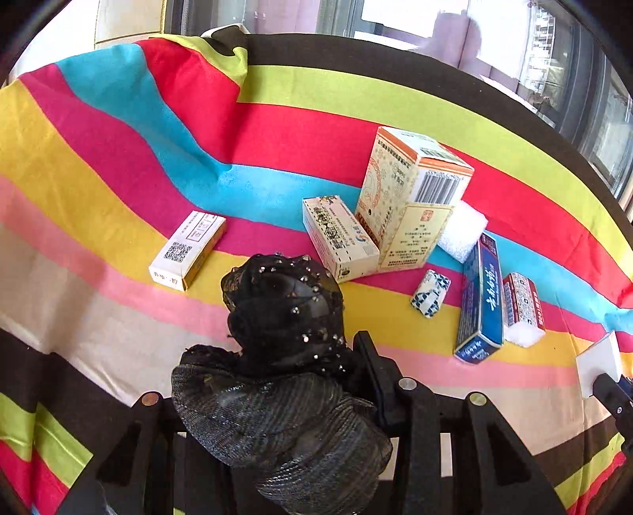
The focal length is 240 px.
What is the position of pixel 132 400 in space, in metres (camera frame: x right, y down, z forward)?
(-0.106, 0.077, 0.098)

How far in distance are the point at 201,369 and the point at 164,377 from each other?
0.075 metres

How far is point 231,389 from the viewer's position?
2.39 inches

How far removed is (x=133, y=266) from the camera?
15.9cm

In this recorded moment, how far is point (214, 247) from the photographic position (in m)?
0.183

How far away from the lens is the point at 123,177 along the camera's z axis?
15.4 centimetres

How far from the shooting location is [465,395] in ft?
0.413

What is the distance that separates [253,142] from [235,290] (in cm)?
20.8

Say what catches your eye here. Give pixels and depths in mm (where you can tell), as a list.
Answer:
- striped tablecloth [118,166]: 145 mm
- tall cream-orange box [411,198]
- red-white box [522,304]
- white-gold box [188,249]: 163 mm
- blue toothpaste box [480,301]
- small white carton [340,237]: 172 mm

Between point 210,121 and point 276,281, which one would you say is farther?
point 210,121

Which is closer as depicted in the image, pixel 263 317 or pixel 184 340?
pixel 263 317

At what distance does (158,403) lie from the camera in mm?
63

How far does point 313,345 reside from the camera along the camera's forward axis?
75 mm

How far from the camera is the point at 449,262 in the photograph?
0.207 metres

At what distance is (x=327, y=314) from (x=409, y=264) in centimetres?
13.2

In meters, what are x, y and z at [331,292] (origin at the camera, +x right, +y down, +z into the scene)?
(0.006, 0.008, 0.087)

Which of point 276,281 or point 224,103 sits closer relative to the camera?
point 276,281
